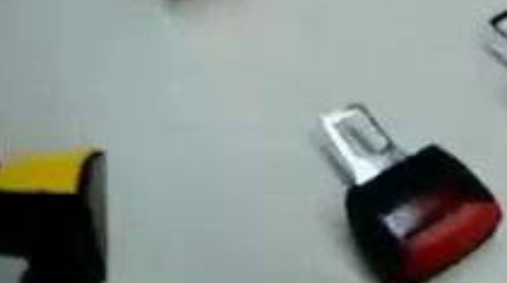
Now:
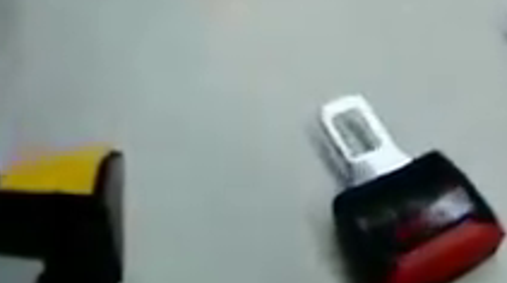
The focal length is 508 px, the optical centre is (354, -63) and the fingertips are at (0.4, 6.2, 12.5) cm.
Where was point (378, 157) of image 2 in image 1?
[380, 156]
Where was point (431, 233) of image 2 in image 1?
[437, 217]
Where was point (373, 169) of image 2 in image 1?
[377, 166]
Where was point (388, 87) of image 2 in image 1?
[380, 95]
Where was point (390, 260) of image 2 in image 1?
[402, 244]
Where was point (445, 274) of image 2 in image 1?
[453, 253]
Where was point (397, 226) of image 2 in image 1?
[406, 212]
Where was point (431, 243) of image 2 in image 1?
[438, 226]
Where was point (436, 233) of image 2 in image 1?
[441, 217]
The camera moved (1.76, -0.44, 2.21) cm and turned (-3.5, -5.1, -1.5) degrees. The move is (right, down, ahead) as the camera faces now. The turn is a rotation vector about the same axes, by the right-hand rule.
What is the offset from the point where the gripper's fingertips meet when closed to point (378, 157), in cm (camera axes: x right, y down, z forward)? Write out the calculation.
Match in image 1: (380, 156)
Lens distortion: noticeable, but triangulation still works here
Without the rotation = (380, 156) rotated by (3.5, 5.1, 1.5) degrees = (419, 123)
Parallax in x = 419 − 378 = 41 px
Pixels from centre = 419 − 354 = 65 px
Depth = (focal length × move right − pixels from centre × move ahead) ÷ parallax = (508 × 1.76 − 65 × 2.21) ÷ 41 = (894.08 − 143.65) ÷ 41 = 750.43 ÷ 41 = 18.3 cm
Right of the camera ≈ 0.9 cm
Down from the camera ≈ 8.5 cm
From the fingertips = (right, down, depth) − fingertips = (0.9, 8.5, 18.3) − (0.4, 6.2, 12.5) = (0.5, 2.3, 5.8) cm
Would closing now pinch that exact spot? no
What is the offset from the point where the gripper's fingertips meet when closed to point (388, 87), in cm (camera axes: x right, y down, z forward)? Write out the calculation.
Match in image 1: (380, 95)
Lens distortion: small
Without the rotation = (380, 95) rotated by (3.5, 5.1, 1.5) degrees = (421, 64)
Parallax in x = 421 − 388 = 33 px
Pixels from centre = 421 − 354 = 67 px
Depth = (focal length × move right − pixels from centre × move ahead) ÷ parallax = (508 × 1.76 − 67 × 2.21) ÷ 33 = (894.08 − 148.07) ÷ 33 = 746.01 ÷ 33 = 22.6 cm
Right of the camera ≈ 1.5 cm
Down from the camera ≈ 6.9 cm
From the fingertips = (right, down, depth) − fingertips = (1.5, 6.9, 22.6) − (0.4, 6.2, 12.5) = (1.1, 0.7, 10.1) cm
Would closing now pinch that exact spot? no
